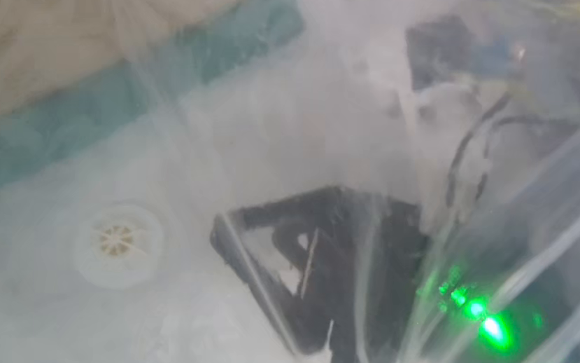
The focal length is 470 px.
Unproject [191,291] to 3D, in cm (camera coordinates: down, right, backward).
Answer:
(7.0, -6.2, -33.1)

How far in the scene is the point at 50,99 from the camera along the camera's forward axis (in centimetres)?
37.0

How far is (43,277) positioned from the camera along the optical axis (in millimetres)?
341

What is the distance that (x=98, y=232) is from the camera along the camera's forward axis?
34.7 centimetres

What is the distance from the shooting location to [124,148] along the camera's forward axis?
0.362 meters

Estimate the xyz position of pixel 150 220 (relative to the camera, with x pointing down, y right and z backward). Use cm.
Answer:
(2.6, -9.1, -34.7)

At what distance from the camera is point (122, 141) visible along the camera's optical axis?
364mm

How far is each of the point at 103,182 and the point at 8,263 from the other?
0.243 ft

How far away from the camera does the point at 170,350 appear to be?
1.053ft

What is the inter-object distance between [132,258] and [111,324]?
41 mm

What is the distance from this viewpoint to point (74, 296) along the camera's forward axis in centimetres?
33.5

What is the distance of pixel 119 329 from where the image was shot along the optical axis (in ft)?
1.074

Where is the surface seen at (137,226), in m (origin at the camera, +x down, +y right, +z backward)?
(0.030, -0.099, -0.346)

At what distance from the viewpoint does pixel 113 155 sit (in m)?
0.361
